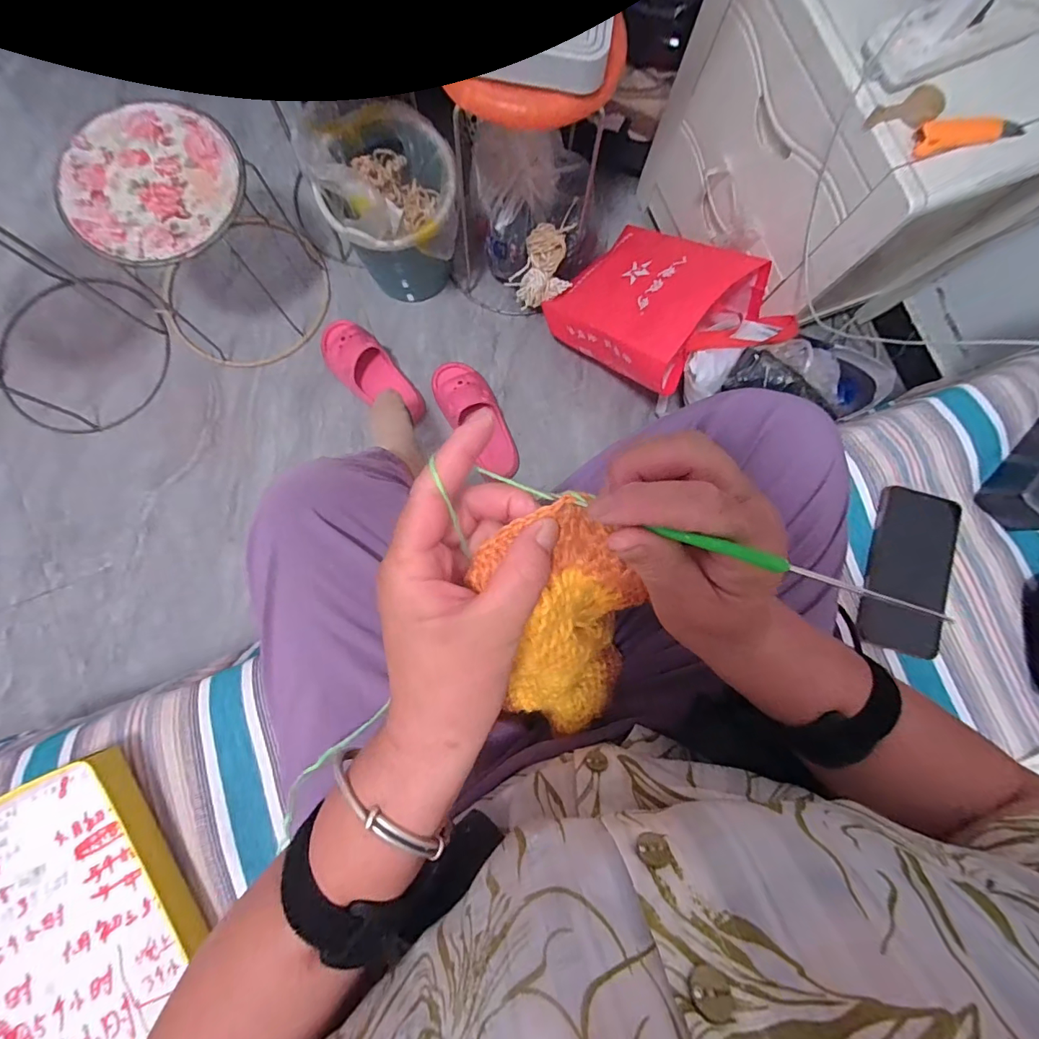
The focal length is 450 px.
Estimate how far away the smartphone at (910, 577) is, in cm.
44.4
